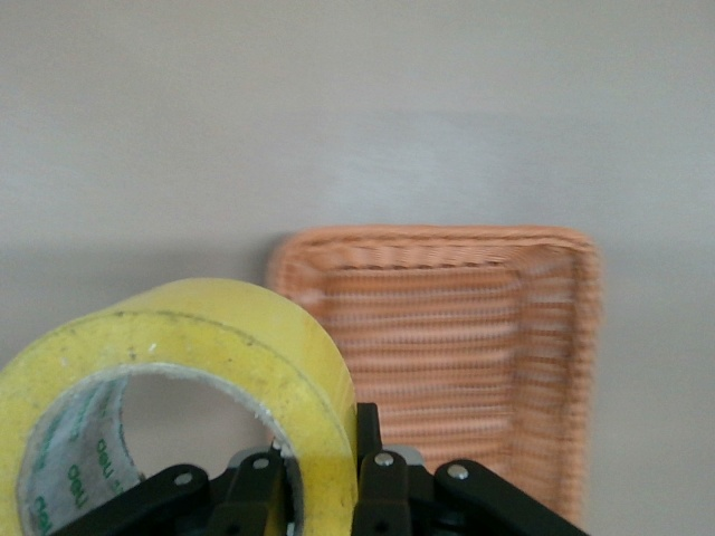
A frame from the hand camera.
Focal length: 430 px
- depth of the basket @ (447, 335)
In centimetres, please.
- Depth: 38 cm.
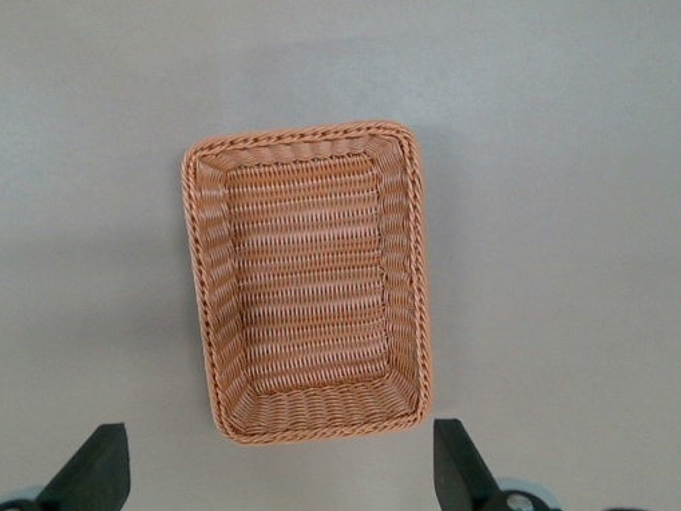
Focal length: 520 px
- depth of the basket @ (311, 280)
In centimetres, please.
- Depth: 61 cm.
